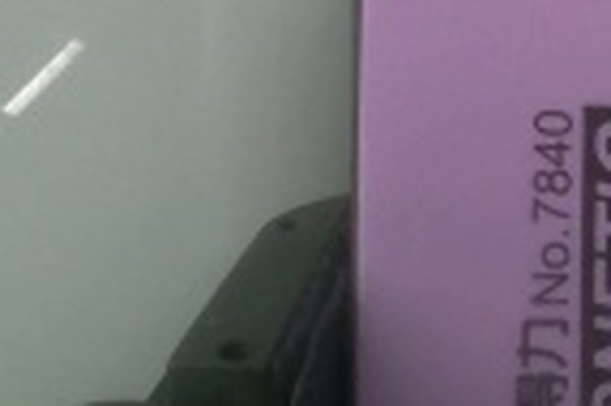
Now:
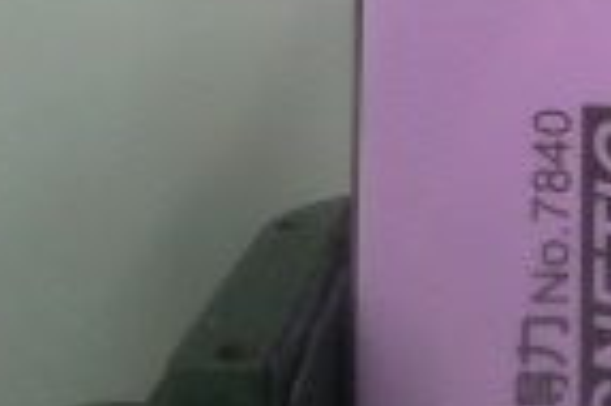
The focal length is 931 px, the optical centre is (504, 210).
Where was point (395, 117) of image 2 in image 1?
moved
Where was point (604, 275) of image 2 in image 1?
moved
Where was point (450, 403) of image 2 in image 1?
moved
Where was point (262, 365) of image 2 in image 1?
on the gripper
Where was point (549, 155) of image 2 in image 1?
moved
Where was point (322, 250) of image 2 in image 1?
on the gripper
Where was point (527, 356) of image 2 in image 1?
moved
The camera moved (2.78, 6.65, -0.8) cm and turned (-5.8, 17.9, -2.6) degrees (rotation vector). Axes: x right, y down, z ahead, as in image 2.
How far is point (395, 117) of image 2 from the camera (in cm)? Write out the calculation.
Same point in image 1: it moved, so can't triangulate
Depth by eye ≈ 8.0 cm
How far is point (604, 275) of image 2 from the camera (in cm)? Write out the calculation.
Same point in image 1: it moved, so can't triangulate
Depth by eye ≈ 8.0 cm
